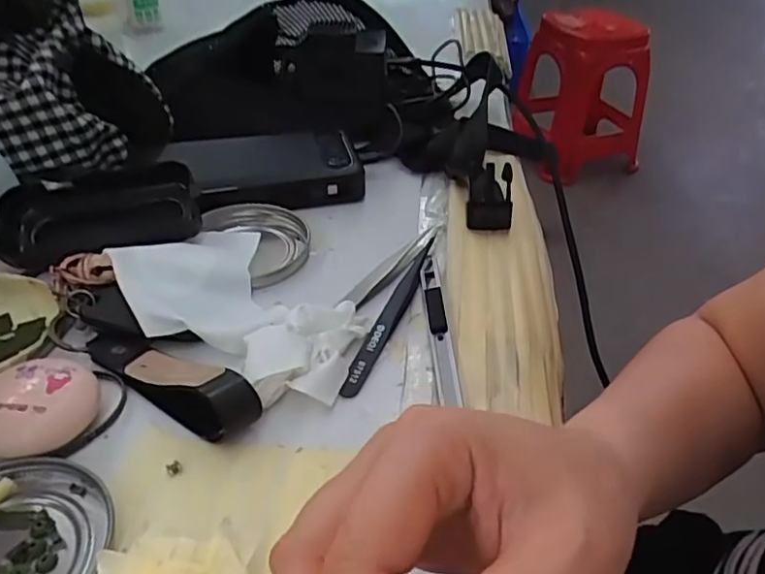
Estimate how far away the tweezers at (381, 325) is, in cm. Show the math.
Edges: (435, 236), (342, 397)
Real size across the line of sight: about 10.4 cm
Apparent size = sqrt((435 - 342)^2 + (397 - 236)^2) = 186 px
Focal length: about 600 px
Depth = focal length * real size / apparent size = 600 * 10.4 / 186 = 33.5 cm
